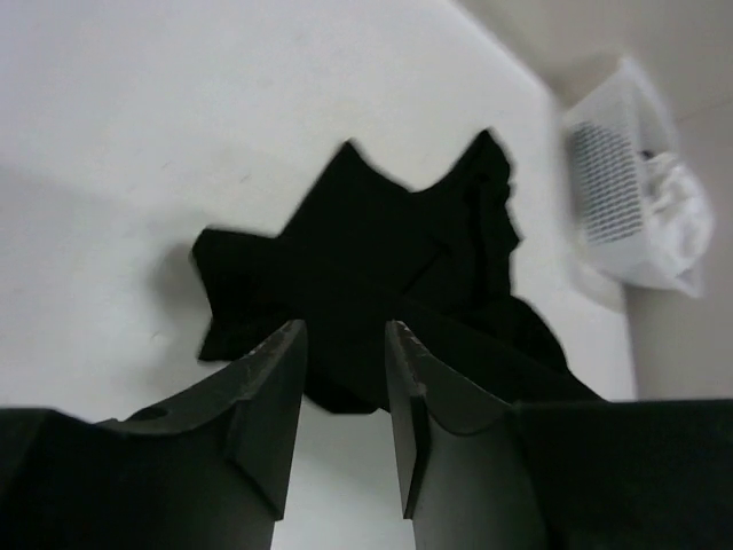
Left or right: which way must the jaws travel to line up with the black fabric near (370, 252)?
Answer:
right
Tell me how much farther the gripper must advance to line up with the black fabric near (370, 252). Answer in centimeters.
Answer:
18
